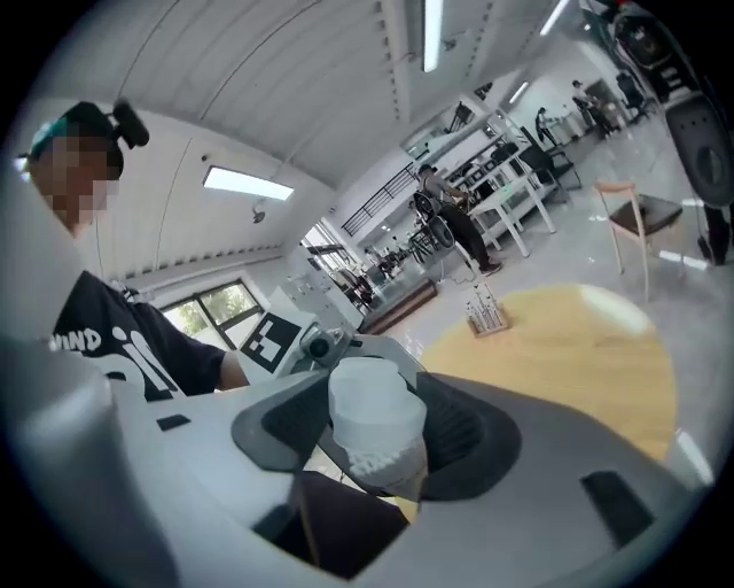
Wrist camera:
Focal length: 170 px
how far away is point column 426, row 287 from the camera in this shot
Give it in feet. Answer in a sentence.
I'd estimate 10.4 feet.
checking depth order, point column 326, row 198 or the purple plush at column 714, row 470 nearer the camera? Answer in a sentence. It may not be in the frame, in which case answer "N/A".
N/A
Find a rack. Give the pixel, then the depth in feet. It may not be in the frame, in which case answer "N/A".
column 486, row 312, 1.3 feet
How far into the scene is point column 254, row 295, counting from the camera? Give it in feet. Tell me briefly.
About 9.7 feet from the camera.
